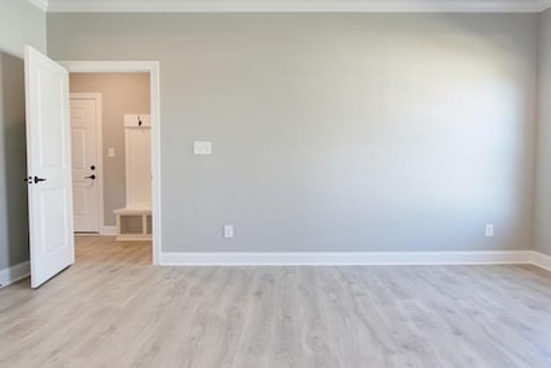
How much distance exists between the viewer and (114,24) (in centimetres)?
399

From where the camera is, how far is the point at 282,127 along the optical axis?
393cm

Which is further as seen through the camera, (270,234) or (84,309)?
(270,234)

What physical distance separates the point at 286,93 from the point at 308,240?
5.18 ft

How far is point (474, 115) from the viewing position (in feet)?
12.5

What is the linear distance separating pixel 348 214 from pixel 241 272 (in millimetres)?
1266

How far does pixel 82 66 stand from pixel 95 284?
2254 mm

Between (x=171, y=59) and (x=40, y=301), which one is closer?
(x=40, y=301)

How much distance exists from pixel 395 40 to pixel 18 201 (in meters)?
4.02

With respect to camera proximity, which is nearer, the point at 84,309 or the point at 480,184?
the point at 84,309

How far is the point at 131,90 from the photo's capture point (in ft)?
19.3

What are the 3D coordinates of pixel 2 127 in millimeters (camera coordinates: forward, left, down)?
(3441, 2385, -492)

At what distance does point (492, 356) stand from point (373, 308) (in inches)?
34.6

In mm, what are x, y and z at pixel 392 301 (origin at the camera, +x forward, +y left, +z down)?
(2835, -928, 924)

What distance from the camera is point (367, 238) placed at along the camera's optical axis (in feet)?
12.8

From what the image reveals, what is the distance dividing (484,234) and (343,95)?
214cm

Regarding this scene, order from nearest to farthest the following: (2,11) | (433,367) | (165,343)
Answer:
1. (433,367)
2. (165,343)
3. (2,11)

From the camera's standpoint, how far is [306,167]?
155 inches

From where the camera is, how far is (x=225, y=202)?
157 inches

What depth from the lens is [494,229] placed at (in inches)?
151

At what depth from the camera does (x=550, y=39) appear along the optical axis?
11.8 ft

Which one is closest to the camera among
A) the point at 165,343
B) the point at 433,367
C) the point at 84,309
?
the point at 433,367

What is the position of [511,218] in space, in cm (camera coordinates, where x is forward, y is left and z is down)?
(383, -257, 38)
